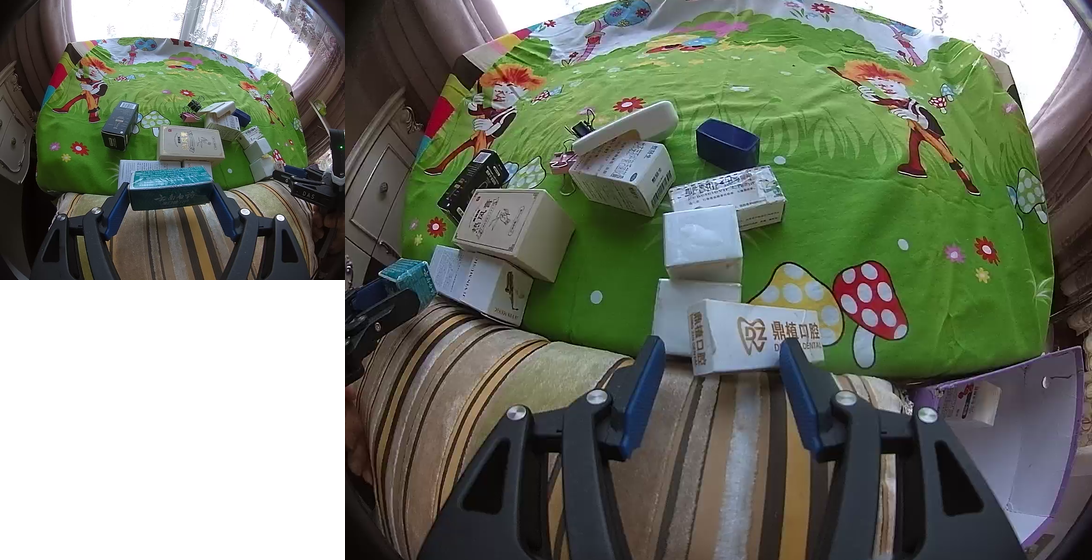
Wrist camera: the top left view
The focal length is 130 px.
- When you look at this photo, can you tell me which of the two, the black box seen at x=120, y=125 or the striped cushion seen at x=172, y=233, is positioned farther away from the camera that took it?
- The black box is further.
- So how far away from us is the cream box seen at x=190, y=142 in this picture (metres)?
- Roughly 0.188 metres.
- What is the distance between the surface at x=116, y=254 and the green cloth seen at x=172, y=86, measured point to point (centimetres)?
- They're about 38.1 centimetres apart.
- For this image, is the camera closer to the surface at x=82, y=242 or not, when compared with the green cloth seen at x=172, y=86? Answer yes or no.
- yes
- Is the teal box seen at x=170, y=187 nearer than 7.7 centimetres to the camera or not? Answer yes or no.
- no
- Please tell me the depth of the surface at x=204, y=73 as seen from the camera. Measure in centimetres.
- Close to 43.2 centimetres.
